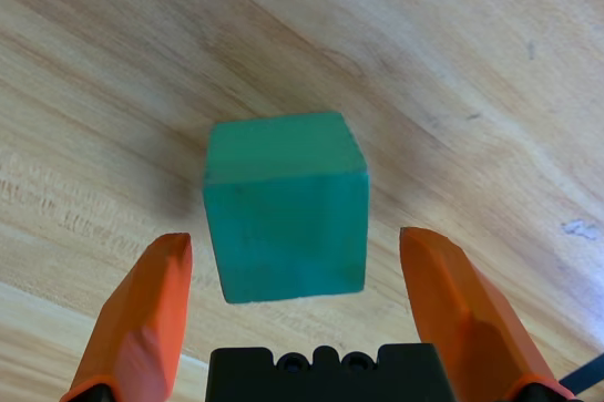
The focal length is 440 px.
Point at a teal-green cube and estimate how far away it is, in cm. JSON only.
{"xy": [286, 179], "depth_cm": 10.4}
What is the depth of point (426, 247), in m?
0.124
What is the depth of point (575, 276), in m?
0.181
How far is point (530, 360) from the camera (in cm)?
8.8
